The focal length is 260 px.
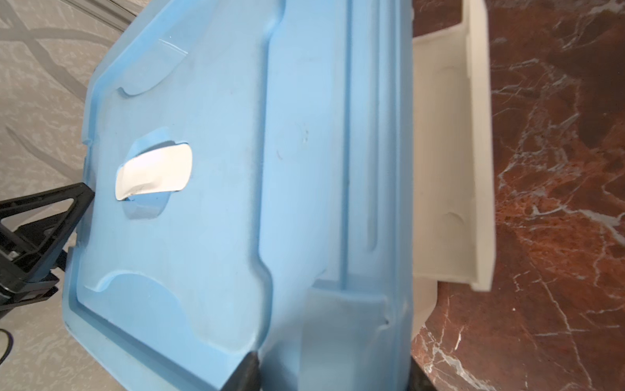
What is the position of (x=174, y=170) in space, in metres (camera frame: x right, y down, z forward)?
(-0.079, -0.013, 0.158)

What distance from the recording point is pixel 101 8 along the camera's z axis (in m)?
0.506

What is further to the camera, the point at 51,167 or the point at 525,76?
the point at 51,167

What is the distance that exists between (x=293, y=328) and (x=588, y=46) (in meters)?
0.264

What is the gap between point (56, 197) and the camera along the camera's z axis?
0.239m

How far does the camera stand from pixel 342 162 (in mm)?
82

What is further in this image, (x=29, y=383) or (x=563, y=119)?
(x=29, y=383)

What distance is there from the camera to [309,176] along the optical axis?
3.63 inches

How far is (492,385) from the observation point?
18.7 centimetres

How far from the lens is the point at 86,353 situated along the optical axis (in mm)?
547

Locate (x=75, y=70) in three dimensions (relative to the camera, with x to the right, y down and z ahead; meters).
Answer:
(-0.420, -0.208, 0.507)

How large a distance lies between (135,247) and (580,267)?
0.300 meters

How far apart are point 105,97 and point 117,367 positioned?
9.10 inches

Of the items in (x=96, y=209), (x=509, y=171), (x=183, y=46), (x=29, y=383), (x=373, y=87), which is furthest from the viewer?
(x=29, y=383)

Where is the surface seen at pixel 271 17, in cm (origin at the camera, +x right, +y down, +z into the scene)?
(-1.7, -7.0, 11.8)

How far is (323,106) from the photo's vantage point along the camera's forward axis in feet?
0.302

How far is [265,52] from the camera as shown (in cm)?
11.8

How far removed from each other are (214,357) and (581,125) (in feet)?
0.871

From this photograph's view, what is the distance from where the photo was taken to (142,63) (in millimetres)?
219

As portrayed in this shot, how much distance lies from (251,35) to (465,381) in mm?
264

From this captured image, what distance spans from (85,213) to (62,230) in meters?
0.041

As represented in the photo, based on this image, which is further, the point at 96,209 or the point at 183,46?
the point at 96,209

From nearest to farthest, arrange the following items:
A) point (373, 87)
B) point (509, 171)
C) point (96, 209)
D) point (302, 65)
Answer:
point (373, 87) < point (302, 65) < point (509, 171) < point (96, 209)
